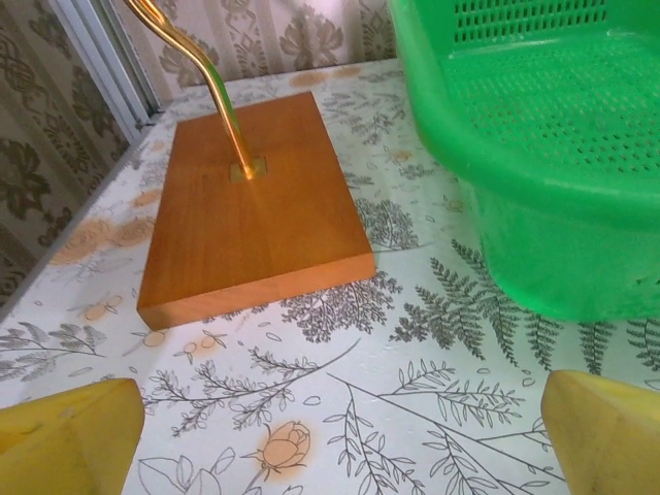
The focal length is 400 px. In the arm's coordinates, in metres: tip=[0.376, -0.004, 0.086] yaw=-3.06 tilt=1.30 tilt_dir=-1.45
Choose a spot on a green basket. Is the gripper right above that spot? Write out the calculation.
Green basket: pixel (534, 93)
Going straight down, the gripper lands at: (370, 494)
Gap right in the picture ~ 0.149 m
Gap up in the picture ~ 0.267 m
Picture right, in the arm's axes = (cos(yaw), sin(yaw)) = (cos(-3.06), sin(-3.06)) = (-0.997, -0.082)
Picture up, in the arm's axes = (-sin(yaw), cos(yaw)) = (0.082, -0.997)
Move = gap right * picture right + gap up * picture up = 0.149 * (-0.997, -0.082) + 0.267 * (0.082, -0.997) = (-0.127, -0.278) m
Target = tip + move = (0.376, -0.004) + (-0.127, -0.278) = (0.249, -0.282) m
Distance to move = sqrt((-0.127)**2 + (-0.278)**2) = 0.306 m
Lined up (within 0.02 m)? 0.306 >= 0.02, so no
